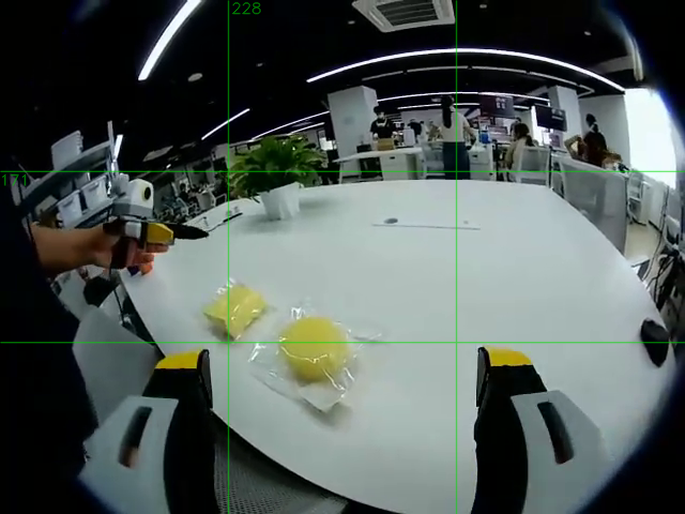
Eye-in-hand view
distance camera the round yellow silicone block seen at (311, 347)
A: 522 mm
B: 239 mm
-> B
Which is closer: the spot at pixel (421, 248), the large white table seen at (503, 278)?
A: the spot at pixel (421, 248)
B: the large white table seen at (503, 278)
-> B
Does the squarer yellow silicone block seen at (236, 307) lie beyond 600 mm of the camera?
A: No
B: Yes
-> A
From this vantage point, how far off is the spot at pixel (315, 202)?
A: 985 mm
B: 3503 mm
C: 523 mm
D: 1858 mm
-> A
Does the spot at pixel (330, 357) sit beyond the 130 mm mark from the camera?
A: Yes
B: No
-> A
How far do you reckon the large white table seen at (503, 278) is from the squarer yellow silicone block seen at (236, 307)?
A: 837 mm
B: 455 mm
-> B
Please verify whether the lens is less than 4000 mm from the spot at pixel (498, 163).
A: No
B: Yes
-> B
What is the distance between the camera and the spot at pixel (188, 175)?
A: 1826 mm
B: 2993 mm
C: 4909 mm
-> C
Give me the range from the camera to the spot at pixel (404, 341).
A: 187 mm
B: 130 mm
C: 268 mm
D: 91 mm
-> C
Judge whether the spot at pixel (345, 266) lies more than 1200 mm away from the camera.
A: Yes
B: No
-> B
